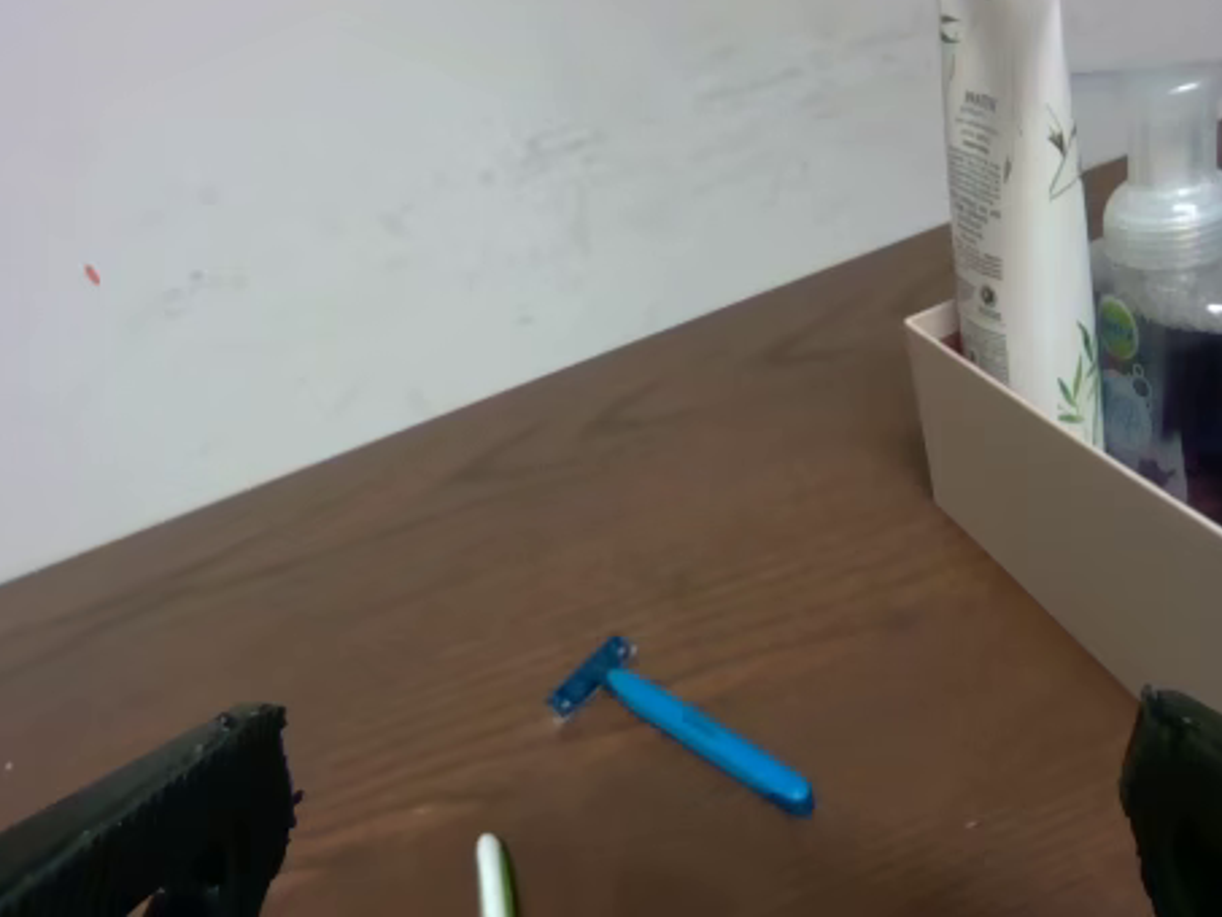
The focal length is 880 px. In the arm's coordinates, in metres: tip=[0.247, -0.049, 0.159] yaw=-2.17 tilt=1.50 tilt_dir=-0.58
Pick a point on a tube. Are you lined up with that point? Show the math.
Tube: at (1021, 233)
Spot straight below the gripper: below the image
Gap right in the image ~ 0.105 m
Gap up in the image ~ 0.219 m
Image right, in the arm's axes = (cos(yaw), sin(yaw)) = (cos(-2.17), sin(-2.17)) = (-0.564, -0.826)
Image up, in the arm's axes = (-sin(yaw), cos(yaw)) = (0.826, -0.564)
Move = gap right * image right + gap up * image up = 0.105 * (-0.564, -0.826) + 0.219 * (0.826, -0.564) = (0.122, -0.210) m
Target = tip + move = (0.247, -0.049) + (0.122, -0.210) = (0.369, -0.259) m
Distance to move = sqrt(0.122**2 + (-0.210)**2) = 0.243 m
Lined up (within 0.02 m)? 0.243 >= 0.02, so no
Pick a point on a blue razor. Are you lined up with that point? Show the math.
Blue razor: at (756, 770)
Spot straight below the gripper: below the image
Gap right in the image ~ -0.018 m
Gap up in the image ~ 0.124 m
Image right, in the arm's axes = (cos(yaw), sin(yaw)) = (cos(-2.17), sin(-2.17)) = (-0.564, -0.826)
Image up, in the arm's axes = (-sin(yaw), cos(yaw)) = (0.826, -0.564)
Move = gap right * image right + gap up * image up = -0.018 * (-0.564, -0.826) + 0.124 * (0.826, -0.564) = (0.113, -0.055) m
Target = tip + move = (0.247, -0.049) + (0.113, -0.055) = (0.360, -0.104) m
Distance to move = sqrt(0.113**2 + (-0.055)**2) = 0.126 m
Lined up (within 0.02 m)? 0.126 >= 0.02, so no
